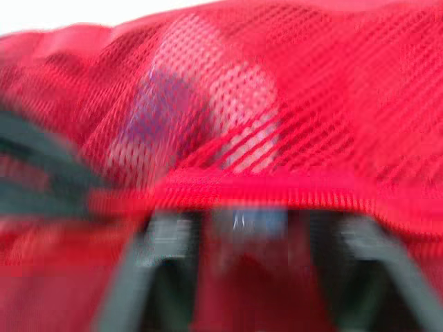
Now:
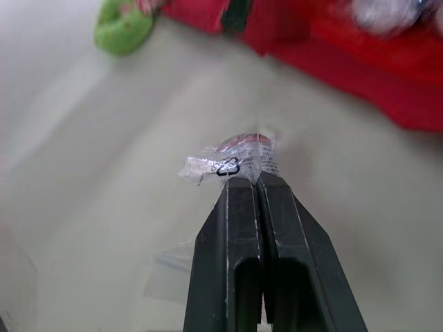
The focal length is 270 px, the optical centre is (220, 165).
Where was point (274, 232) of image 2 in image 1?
on the gripper
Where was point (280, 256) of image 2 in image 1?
on the gripper
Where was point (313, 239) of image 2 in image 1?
on the gripper
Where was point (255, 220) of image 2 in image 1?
on the gripper
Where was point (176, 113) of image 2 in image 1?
out of view
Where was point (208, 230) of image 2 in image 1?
on the gripper
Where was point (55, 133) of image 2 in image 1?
out of view
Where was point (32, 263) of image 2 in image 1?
out of view
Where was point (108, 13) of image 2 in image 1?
out of view
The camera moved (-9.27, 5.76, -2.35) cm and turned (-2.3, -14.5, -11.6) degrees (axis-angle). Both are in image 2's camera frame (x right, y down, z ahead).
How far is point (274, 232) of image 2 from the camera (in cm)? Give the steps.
Match in image 1: it moves with the camera, so can't triangulate
Depth by eye ≈ 6.2 cm
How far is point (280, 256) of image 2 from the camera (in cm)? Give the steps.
Match in image 1: it moves with the camera, so can't triangulate
Depth by eye ≈ 5.8 cm
